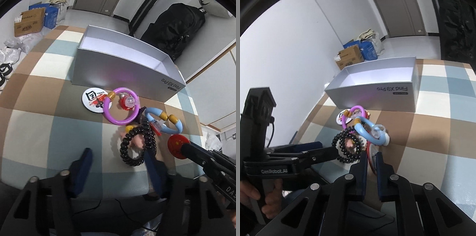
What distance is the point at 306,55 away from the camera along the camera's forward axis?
0.912 meters

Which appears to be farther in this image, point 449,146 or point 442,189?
point 449,146

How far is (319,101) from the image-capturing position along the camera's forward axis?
348 mm

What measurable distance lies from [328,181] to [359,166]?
0.108 m

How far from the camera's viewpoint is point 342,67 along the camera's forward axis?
3.859ft

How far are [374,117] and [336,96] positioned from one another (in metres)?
0.094

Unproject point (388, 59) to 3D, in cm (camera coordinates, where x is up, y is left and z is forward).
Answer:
(12.6, -6.1, 21.0)

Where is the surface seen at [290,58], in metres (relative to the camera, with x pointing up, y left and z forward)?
(0.561, 0.648, 0.794)

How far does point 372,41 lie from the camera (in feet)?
4.078

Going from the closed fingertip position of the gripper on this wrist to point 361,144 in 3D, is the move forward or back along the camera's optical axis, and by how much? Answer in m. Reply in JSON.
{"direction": "forward", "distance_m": 0.043}

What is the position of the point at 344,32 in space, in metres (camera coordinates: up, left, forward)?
(1.167, 0.228, 1.188)

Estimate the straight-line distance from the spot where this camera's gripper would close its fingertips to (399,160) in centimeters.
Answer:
4.0

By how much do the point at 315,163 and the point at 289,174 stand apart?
4.1 cm

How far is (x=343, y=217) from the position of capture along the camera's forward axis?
0.136 feet

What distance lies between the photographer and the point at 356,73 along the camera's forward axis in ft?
0.922

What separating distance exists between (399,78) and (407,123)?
4.90 inches

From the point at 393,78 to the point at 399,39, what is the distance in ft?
7.400

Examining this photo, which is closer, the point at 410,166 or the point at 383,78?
the point at 410,166

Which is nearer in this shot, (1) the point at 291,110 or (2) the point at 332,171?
(2) the point at 332,171

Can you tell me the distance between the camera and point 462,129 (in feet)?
0.360

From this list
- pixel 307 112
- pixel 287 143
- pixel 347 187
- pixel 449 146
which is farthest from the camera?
pixel 307 112

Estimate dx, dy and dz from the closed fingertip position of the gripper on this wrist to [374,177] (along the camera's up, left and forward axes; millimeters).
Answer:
(-34, -4, 10)

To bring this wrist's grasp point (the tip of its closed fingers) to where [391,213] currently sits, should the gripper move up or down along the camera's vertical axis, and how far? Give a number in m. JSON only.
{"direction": "down", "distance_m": 0.069}

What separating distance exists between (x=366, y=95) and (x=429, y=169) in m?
0.151

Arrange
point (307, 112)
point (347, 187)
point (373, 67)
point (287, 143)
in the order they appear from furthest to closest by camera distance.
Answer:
point (307, 112), point (287, 143), point (373, 67), point (347, 187)

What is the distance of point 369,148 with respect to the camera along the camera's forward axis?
4.91 inches

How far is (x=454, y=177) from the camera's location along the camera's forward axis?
3.25 inches
